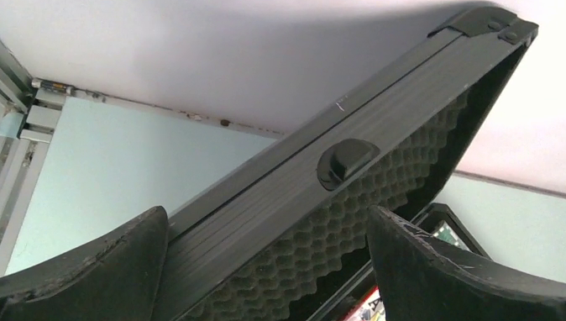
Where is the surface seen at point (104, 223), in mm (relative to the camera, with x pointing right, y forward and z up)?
(-181, 357, -64)

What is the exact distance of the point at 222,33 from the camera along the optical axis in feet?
0.94

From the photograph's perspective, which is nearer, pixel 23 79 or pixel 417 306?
pixel 417 306

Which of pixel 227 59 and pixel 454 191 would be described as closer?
pixel 227 59

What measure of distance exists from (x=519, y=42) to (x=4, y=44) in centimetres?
42.3

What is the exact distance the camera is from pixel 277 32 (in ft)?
0.91

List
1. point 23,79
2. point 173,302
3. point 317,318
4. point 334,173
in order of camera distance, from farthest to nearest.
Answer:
1. point 23,79
2. point 317,318
3. point 334,173
4. point 173,302

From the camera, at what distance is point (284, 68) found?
31.9 cm

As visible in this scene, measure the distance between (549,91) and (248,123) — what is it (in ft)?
0.96

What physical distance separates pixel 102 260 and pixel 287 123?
0.34 metres

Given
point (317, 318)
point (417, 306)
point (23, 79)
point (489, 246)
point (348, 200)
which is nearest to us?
point (417, 306)

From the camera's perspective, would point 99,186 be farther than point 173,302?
Yes

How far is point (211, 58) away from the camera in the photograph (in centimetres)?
31.8

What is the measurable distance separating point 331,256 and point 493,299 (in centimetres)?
25.3

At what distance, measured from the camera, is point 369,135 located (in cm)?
17.7

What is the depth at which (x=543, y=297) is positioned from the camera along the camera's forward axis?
56mm

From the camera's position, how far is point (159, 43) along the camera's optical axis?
0.31m

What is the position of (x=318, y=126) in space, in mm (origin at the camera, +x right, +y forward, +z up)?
(18, 182, 17)

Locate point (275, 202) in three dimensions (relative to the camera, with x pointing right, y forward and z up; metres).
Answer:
(-0.004, 0.158, -0.019)

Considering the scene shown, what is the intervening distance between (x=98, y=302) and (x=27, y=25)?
32.0 centimetres

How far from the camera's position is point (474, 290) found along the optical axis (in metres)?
0.07

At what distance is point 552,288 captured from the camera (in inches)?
2.63

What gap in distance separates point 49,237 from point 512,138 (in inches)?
18.79
